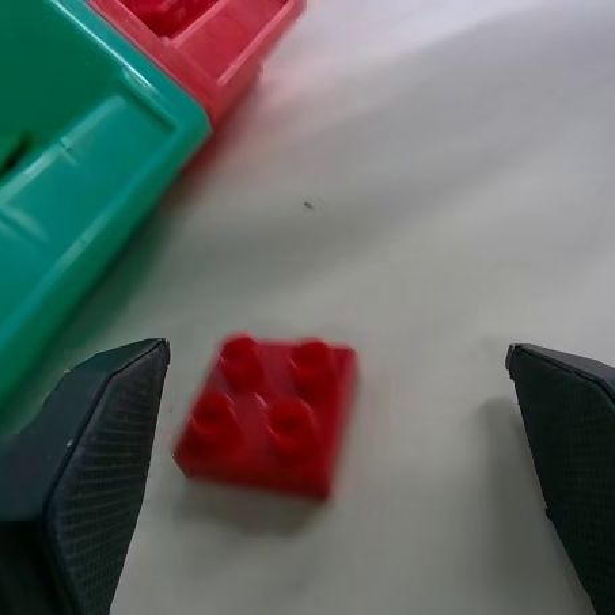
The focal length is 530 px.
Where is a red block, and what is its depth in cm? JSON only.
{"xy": [265, 426], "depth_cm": 10.5}
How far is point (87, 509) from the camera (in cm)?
6.3
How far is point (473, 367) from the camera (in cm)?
11.7
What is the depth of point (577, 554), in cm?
7.8
